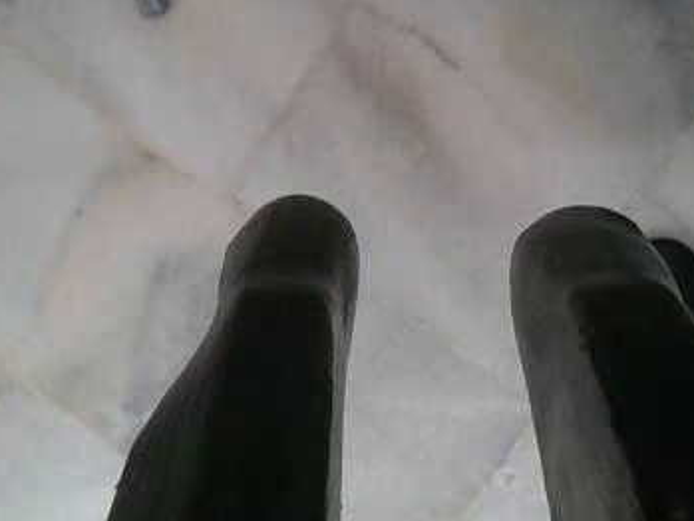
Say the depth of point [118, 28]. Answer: 700 mm
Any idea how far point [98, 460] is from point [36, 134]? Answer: 290 mm
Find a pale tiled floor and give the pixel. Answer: [432, 6]
